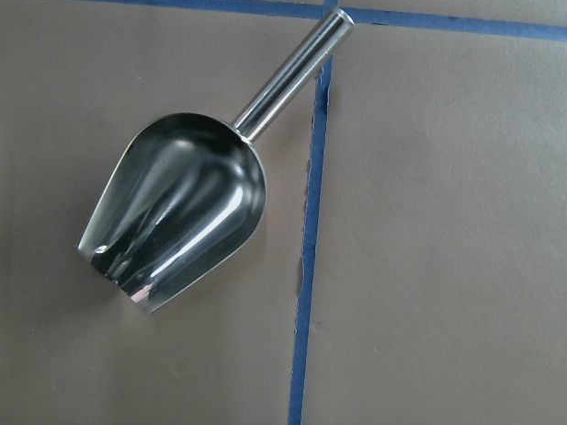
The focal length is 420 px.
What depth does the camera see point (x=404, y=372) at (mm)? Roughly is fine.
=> 319 millimeters
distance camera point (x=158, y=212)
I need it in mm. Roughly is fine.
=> 286 millimeters
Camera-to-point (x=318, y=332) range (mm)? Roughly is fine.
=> 318 millimeters
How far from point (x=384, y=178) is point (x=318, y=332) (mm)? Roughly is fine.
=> 124 millimeters
